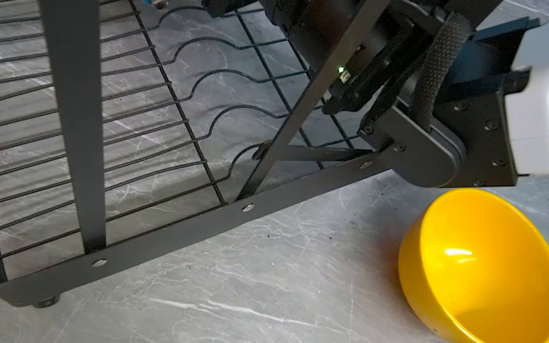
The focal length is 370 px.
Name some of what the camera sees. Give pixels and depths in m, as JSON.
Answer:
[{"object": "yellow bowl", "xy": [481, 274], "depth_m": 0.331}]

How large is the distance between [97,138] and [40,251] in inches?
6.69

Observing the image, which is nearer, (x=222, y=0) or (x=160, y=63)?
(x=222, y=0)

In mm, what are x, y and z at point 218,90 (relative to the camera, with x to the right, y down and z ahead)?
(-53, -67, 341)

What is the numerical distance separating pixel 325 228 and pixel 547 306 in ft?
0.520

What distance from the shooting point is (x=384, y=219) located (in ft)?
1.144

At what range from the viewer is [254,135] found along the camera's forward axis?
0.334 m

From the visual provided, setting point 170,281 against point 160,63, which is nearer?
point 170,281

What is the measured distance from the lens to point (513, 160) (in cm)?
23.2

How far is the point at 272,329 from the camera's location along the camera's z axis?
264 millimetres

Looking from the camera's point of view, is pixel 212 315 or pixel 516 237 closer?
pixel 212 315

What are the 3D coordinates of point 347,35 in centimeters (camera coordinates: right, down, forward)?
(2.3, -4.3, 14.6)

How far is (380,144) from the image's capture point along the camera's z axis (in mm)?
254

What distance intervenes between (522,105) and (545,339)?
15.8 cm

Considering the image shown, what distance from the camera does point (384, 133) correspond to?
24.9cm

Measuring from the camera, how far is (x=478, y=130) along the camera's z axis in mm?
232

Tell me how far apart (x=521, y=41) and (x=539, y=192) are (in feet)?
0.801

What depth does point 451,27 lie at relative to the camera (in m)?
0.209
